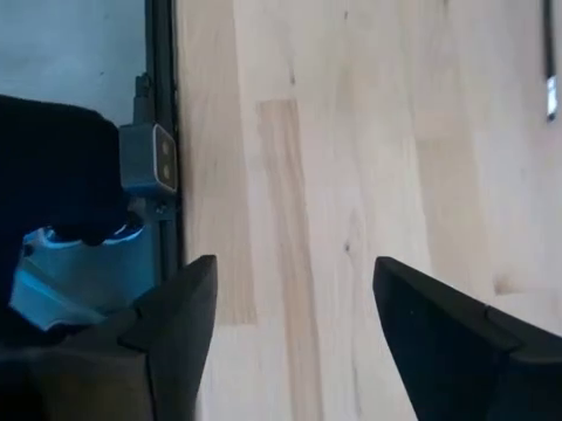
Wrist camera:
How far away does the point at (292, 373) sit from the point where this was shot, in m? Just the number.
0.290
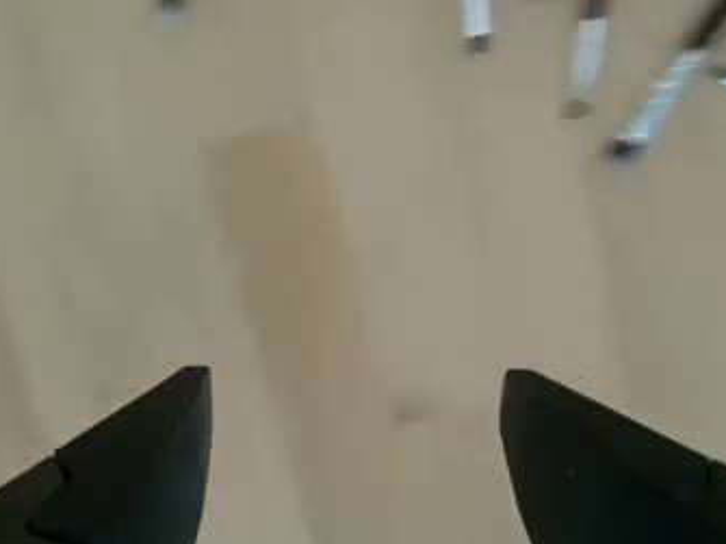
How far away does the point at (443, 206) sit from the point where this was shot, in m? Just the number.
0.282
